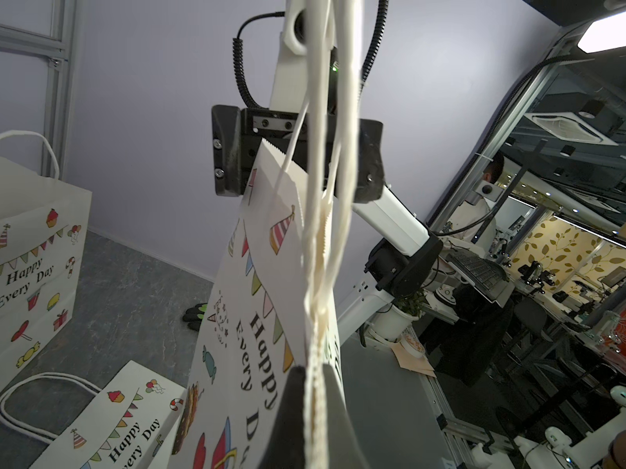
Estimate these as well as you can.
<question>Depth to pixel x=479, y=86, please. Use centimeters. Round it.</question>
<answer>65 centimeters</answer>
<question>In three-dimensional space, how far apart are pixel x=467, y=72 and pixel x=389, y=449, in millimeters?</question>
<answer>852 millimeters</answer>
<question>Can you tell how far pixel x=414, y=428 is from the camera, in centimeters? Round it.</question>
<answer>71 centimeters</answer>
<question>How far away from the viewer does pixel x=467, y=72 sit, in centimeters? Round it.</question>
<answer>64 centimeters</answer>
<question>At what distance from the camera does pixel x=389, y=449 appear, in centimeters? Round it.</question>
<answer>62 centimeters</answer>
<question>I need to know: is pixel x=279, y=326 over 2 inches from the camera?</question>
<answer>Yes</answer>
